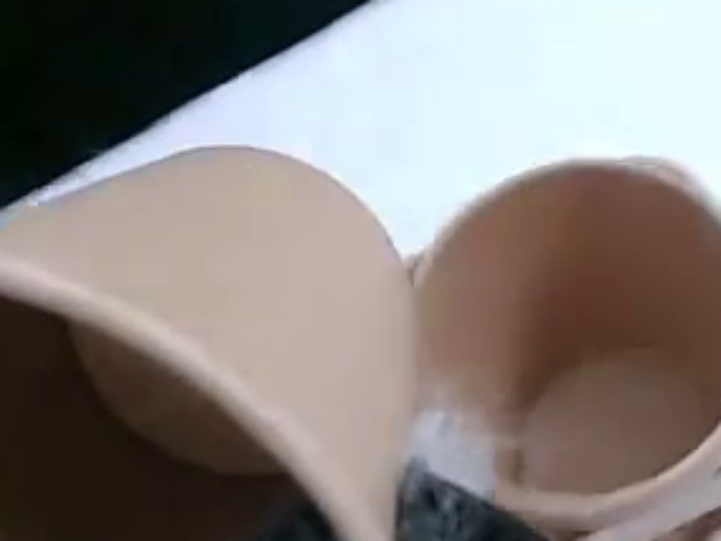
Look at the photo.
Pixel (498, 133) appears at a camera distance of 46.5 centimeters.
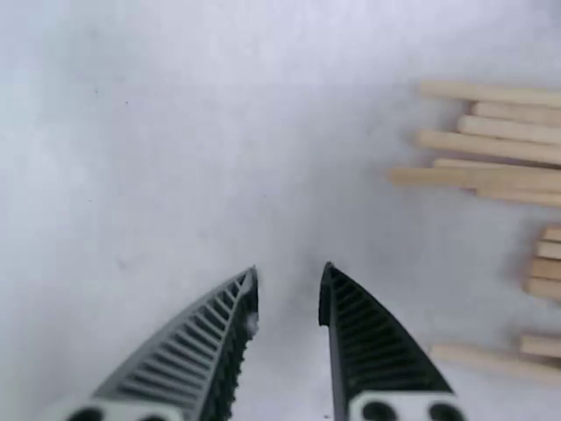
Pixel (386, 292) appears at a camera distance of 13.6 centimeters.
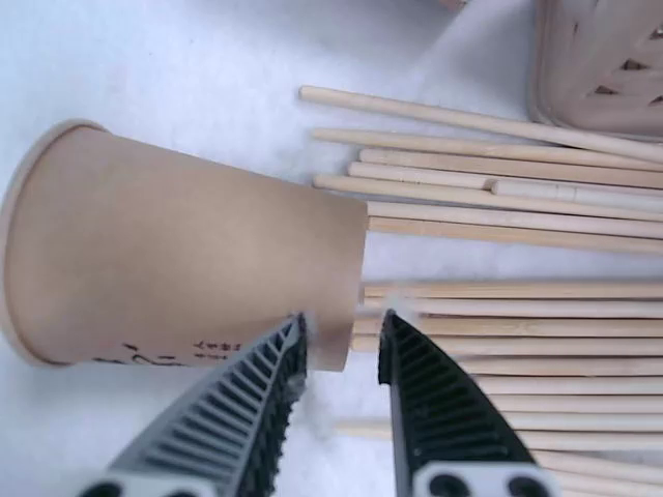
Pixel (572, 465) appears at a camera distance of 15.4 centimeters.
